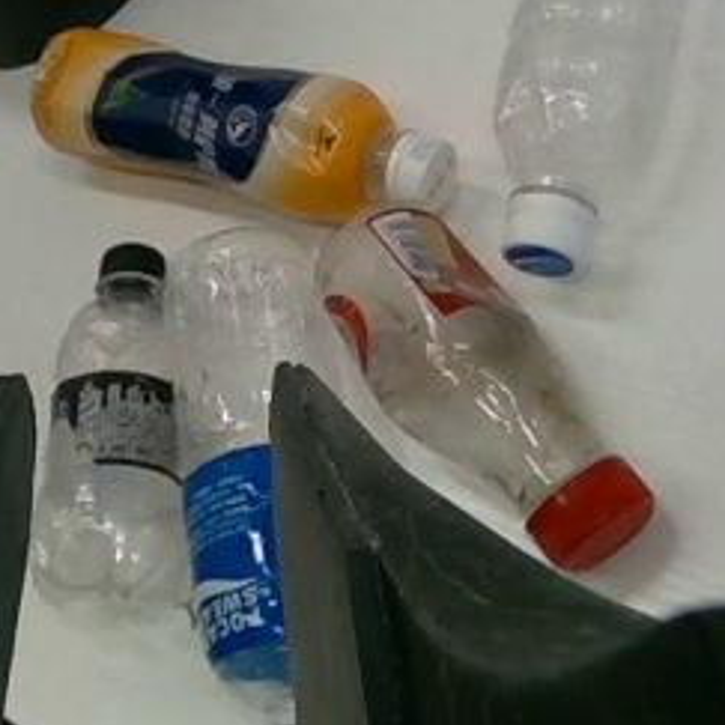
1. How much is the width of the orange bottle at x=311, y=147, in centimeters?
Probably around 5.2 cm.
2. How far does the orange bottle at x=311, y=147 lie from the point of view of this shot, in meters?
It's 0.479 m away.
